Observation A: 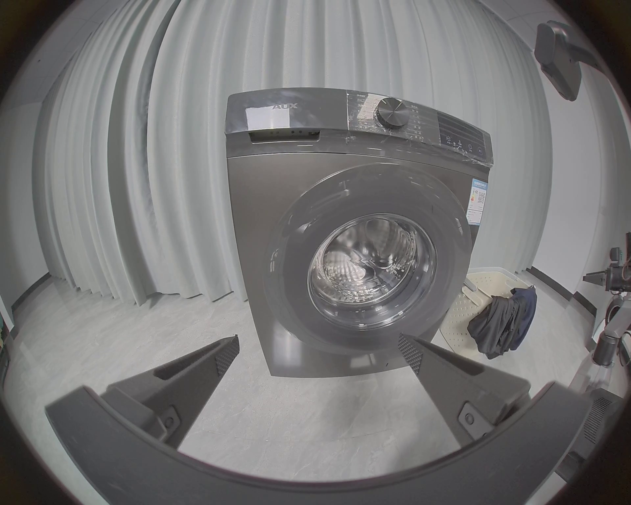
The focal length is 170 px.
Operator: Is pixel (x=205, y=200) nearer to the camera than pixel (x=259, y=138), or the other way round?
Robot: Pixel (x=259, y=138)
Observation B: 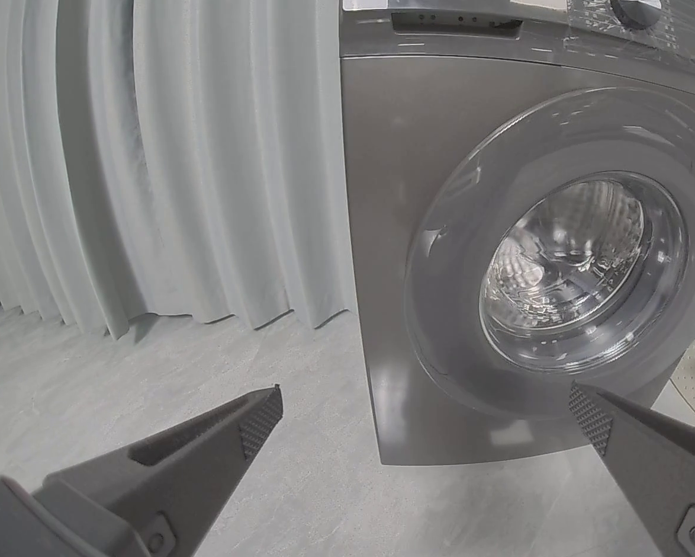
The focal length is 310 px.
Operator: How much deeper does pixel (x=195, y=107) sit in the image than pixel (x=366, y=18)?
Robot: 51.7cm
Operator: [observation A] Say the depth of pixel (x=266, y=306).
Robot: 39.4cm
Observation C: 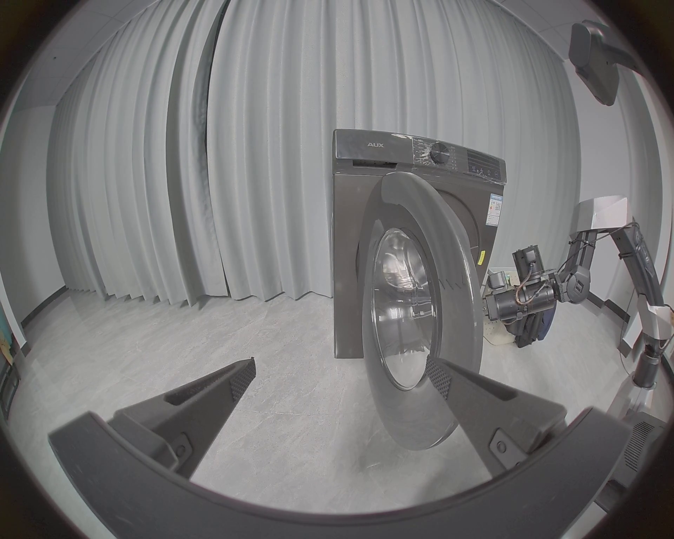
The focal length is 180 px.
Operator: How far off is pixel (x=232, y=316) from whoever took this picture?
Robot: 99.6cm
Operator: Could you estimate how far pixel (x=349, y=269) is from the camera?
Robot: 55.9cm
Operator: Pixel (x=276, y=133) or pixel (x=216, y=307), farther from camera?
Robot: Pixel (x=216, y=307)
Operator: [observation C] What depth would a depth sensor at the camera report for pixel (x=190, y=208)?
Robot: 84.1cm
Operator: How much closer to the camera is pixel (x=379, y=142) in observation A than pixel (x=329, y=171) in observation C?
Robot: 60.2cm
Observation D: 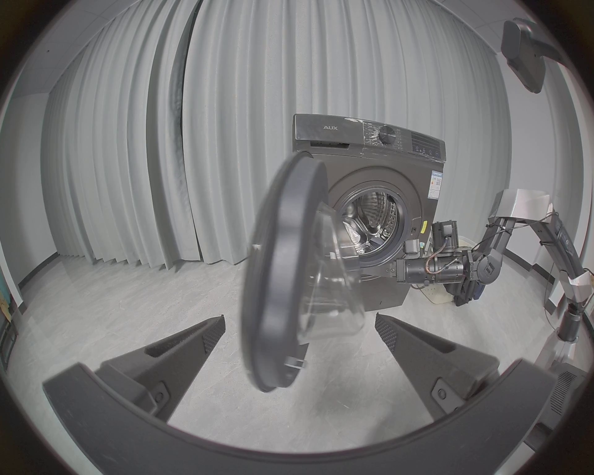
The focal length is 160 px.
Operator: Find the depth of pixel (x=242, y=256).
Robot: 115.1cm
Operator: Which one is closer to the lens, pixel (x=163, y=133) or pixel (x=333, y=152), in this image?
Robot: Pixel (x=333, y=152)
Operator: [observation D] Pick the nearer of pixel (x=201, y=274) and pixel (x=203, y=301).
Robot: Pixel (x=203, y=301)
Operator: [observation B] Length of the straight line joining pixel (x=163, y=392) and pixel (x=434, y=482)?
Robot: 75.3cm
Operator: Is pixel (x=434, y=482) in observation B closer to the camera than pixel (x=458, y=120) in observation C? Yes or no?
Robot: Yes
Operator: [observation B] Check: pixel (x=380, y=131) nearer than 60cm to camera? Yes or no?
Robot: Yes
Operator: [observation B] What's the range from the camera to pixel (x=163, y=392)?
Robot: 84.1cm
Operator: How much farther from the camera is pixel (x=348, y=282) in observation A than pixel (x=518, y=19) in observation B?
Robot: 27.4cm
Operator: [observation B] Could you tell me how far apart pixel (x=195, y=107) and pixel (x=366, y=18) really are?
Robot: 70.6cm
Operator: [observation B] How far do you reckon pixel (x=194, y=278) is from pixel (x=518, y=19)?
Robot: 106.6cm
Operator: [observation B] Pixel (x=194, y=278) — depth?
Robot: 100.0cm
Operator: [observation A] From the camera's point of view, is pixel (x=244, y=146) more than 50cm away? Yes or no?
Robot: No
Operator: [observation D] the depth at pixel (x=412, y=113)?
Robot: 82.7cm
